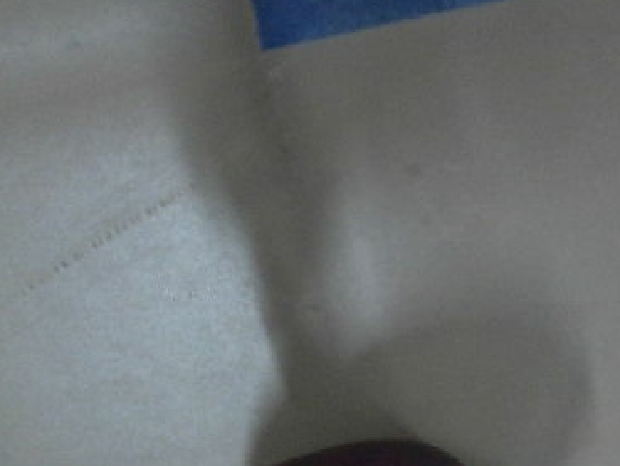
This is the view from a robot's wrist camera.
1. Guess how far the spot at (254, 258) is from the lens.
around 6.5 in
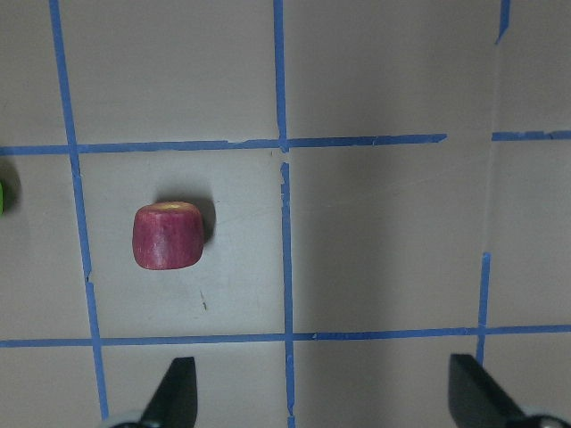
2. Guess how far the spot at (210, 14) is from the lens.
around 17.4 in
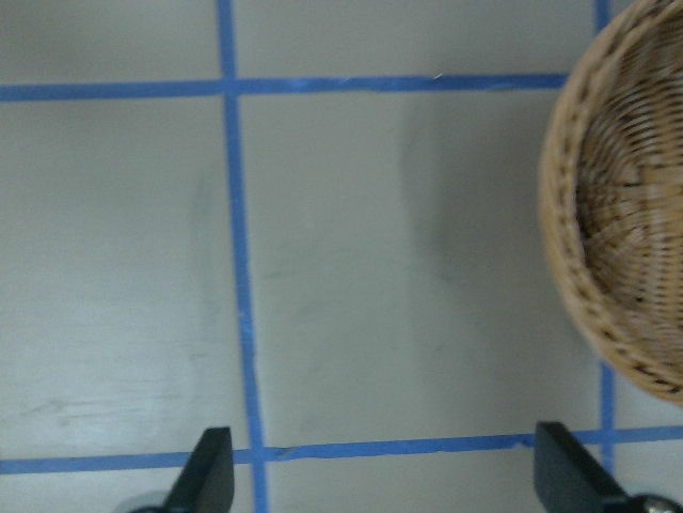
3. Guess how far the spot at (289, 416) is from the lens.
around 12.8 in
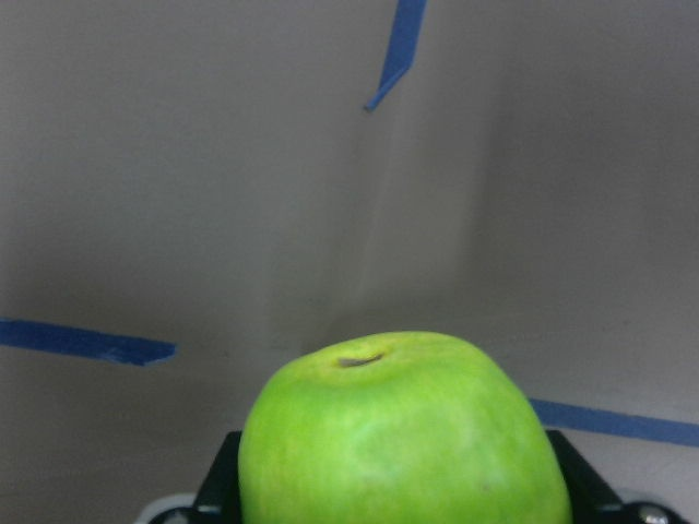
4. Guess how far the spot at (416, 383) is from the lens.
around 5.5 in
